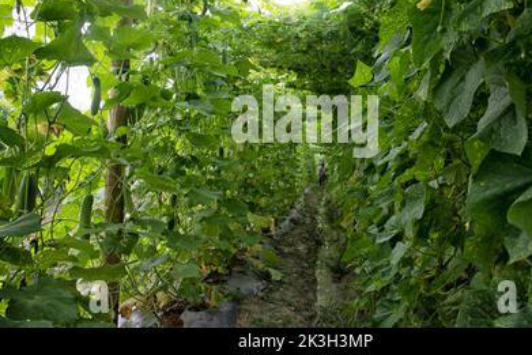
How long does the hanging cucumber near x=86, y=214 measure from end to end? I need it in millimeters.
160 mm
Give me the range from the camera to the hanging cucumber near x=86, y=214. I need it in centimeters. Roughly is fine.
279 cm
